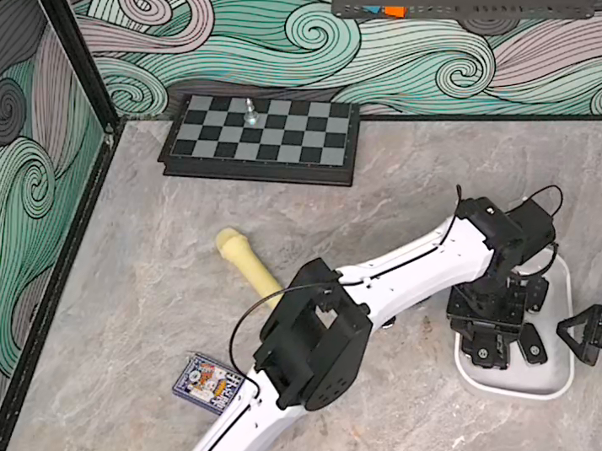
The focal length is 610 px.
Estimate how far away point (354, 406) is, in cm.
87.2
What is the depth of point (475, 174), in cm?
115.3
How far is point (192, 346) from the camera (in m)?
0.93
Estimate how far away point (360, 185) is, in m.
1.13
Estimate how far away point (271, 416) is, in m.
0.60
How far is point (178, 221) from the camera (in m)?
1.08
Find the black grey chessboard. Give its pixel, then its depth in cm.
(213, 136), 115.5 cm
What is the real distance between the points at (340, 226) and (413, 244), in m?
0.44
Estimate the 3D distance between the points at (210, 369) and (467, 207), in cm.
46.1
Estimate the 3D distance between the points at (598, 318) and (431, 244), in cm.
20.8
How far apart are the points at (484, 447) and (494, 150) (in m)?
0.55
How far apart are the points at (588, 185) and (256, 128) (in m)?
0.63
